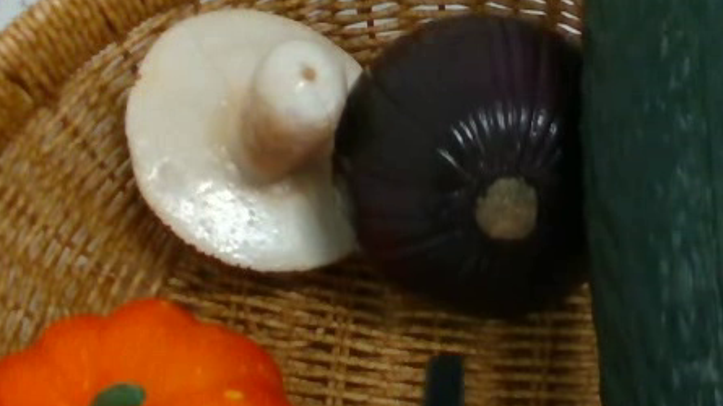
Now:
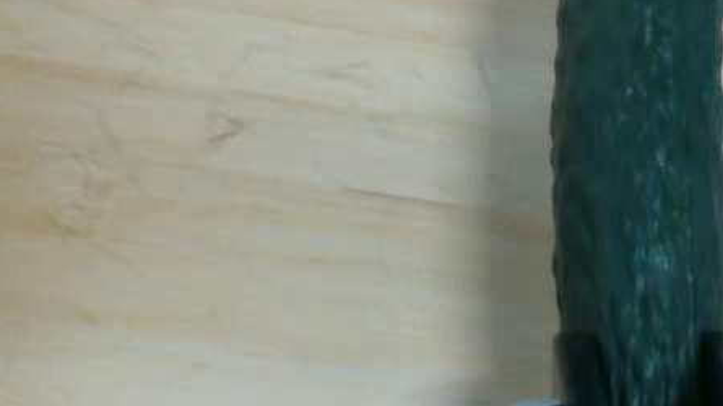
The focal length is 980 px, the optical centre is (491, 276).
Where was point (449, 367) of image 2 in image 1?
out of view
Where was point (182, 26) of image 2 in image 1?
out of view
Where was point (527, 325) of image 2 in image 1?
out of view
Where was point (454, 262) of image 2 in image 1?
out of view
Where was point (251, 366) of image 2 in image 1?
out of view
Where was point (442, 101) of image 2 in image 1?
out of view
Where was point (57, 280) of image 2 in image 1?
out of view
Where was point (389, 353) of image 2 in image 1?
out of view
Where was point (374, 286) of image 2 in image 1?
out of view
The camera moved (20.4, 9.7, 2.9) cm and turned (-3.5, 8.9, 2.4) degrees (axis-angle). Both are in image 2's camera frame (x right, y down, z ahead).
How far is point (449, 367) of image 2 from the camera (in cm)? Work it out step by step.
In image 1: out of view, so can't triangulate
Depth: about 25.0 cm
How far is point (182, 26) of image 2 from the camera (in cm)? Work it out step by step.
In image 1: out of view, so can't triangulate
Depth: about 28.0 cm
